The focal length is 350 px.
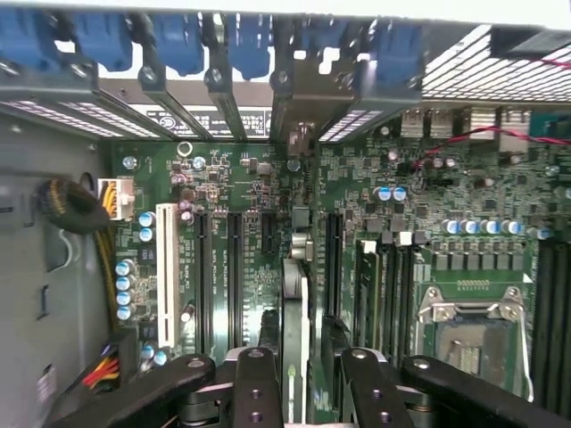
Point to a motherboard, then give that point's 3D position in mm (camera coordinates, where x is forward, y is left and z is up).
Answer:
(249, 267), at (222, 22, -31)

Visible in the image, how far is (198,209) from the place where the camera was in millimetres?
217

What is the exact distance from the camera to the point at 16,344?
5.64 inches

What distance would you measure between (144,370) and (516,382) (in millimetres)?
246

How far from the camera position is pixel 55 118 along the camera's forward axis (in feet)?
0.480

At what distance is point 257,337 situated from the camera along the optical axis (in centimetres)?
22.5

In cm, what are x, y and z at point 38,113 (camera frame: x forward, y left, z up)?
(13.6, 9.6, 4.1)

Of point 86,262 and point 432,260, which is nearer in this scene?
point 86,262

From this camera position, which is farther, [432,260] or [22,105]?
[432,260]

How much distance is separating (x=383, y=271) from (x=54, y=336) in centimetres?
18.5

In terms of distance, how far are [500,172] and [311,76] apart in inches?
7.04

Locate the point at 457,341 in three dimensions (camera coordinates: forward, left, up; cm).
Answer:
(23.3, -11.5, -8.2)

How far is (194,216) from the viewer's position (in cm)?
21.5

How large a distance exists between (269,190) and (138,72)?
0.402 ft

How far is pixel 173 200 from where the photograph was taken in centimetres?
21.6

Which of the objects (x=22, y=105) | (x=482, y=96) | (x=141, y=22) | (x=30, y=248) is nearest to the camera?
(x=141, y=22)

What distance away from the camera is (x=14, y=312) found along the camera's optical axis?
142 millimetres

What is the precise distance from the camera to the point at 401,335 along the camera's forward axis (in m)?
0.231
